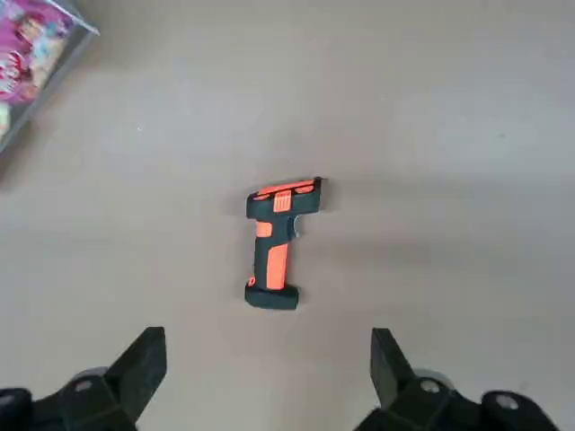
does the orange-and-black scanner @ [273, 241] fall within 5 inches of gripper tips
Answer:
Nope
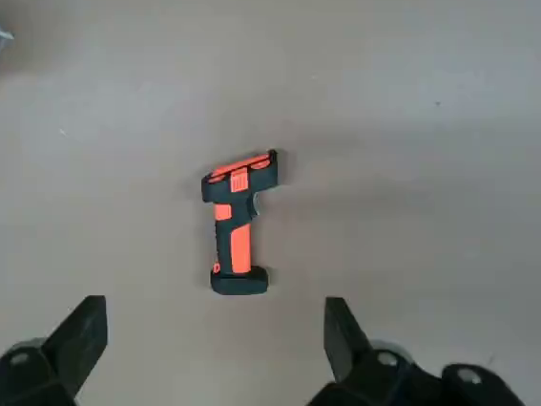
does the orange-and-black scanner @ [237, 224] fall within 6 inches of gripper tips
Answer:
Nope
